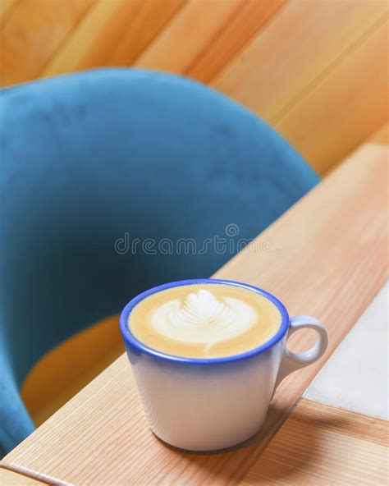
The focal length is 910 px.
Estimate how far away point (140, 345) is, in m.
0.501
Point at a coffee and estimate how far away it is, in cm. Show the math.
Position in the image: (205, 321)
Edges: (128, 323), (281, 319)
Span in the image = sqrt((281 - 128)^2 + (323 - 319)^2) = 153 px
True span ≈ 8.8 cm
Distance = focal length * true span / span in the image = 910 * 8.8 / 153 = 52.3 cm
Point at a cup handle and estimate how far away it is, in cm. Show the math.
Position in the image: (306, 355)
Edges: (273, 392), (318, 320)
Span in the image = sqrt((318 - 273)^2 + (392 - 320)^2) = 85 px
True span ≈ 5.0 cm
Distance = focal length * true span / span in the image = 910 * 5.0 / 85 = 53.5 cm
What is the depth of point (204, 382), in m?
0.488
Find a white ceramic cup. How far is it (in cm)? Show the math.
Position in the image: (214, 382)
Edges: (142, 401), (326, 347)
Span in the image = sqrt((326 - 142)^2 + (401 - 347)^2) = 192 px
True span ≈ 10.5 cm
Distance = focal length * true span / span in the image = 910 * 10.5 / 192 = 49.8 cm
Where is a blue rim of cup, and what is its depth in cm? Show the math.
Position in the image: (200, 360)
Edges: (120, 324), (287, 321)
Span in the image = sqrt((287 - 120)^2 + (324 - 321)^2) = 167 px
True span ≈ 9.3 cm
Distance = focal length * true span / span in the image = 910 * 9.3 / 167 = 50.7 cm
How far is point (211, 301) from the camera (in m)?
0.536
